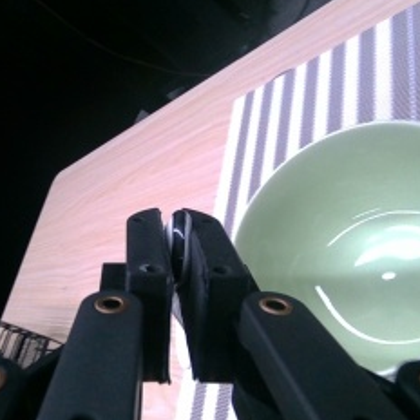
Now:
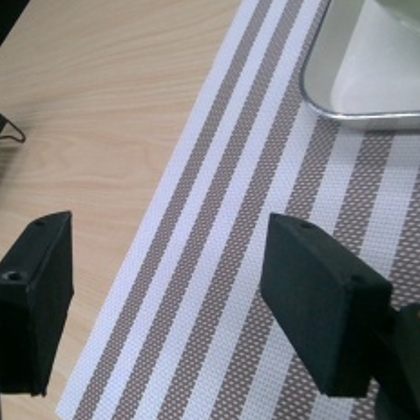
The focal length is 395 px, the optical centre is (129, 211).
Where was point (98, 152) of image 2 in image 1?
hidden
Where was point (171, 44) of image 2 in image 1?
hidden
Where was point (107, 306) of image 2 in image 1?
out of view
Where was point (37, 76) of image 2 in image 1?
[65, 280]
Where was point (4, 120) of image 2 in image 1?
[46, 342]
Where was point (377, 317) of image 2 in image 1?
on the gripper
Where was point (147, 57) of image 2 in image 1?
hidden
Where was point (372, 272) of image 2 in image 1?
on the gripper
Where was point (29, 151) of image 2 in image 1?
hidden
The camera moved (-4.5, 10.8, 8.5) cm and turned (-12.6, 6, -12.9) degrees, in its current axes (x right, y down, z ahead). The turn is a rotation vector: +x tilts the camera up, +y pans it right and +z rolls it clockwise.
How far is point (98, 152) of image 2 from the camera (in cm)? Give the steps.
Match in image 1: hidden, so can't triangulate
Depth: about 29.8 cm
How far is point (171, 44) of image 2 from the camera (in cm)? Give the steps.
Match in image 1: hidden, so can't triangulate
Depth: about 30.7 cm
